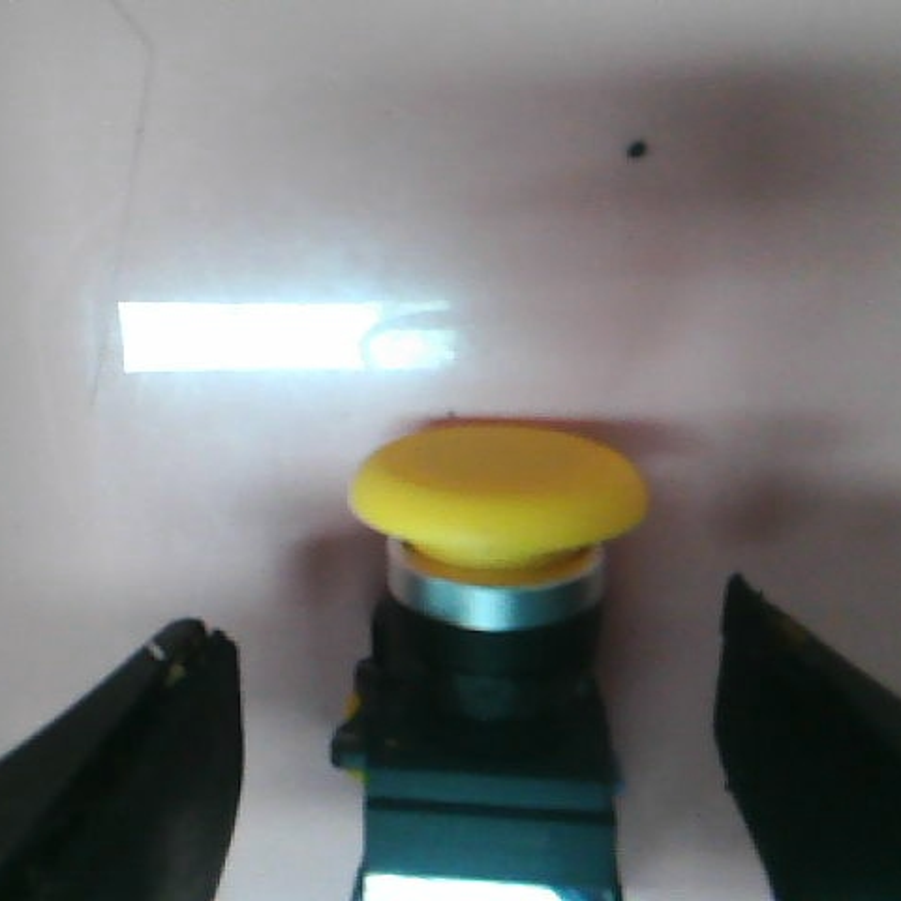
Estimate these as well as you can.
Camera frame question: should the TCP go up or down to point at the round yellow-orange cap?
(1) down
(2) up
(2) up

